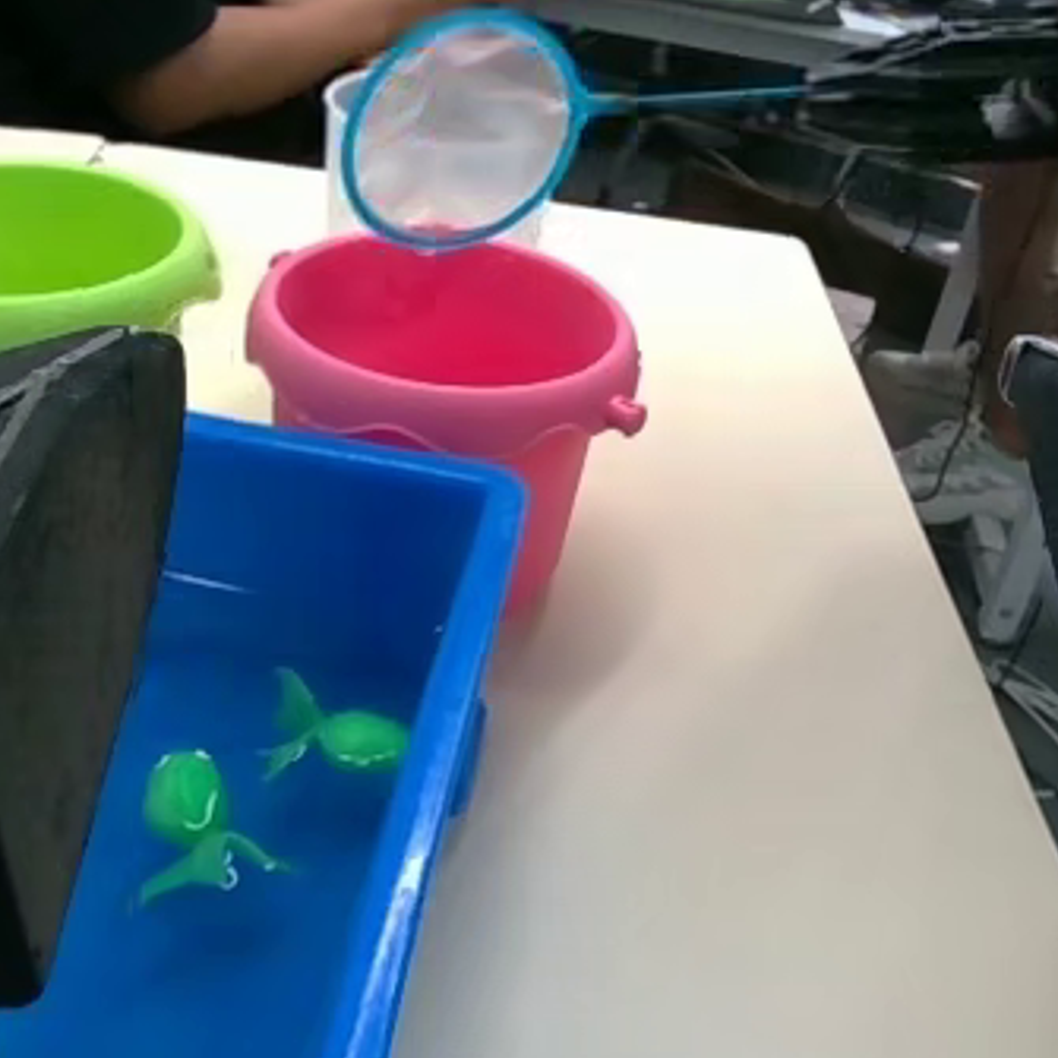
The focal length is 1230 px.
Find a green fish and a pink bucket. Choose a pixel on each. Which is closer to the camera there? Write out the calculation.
Green fish: at (181, 797), depth ≈ 26.5 cm
Pink bucket: at (484, 352), depth ≈ 39.6 cm
Comparison: 26.5 < 39.6
Closer to the camera: green fish
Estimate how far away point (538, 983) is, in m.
0.264
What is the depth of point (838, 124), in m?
0.386
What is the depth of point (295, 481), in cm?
30.5
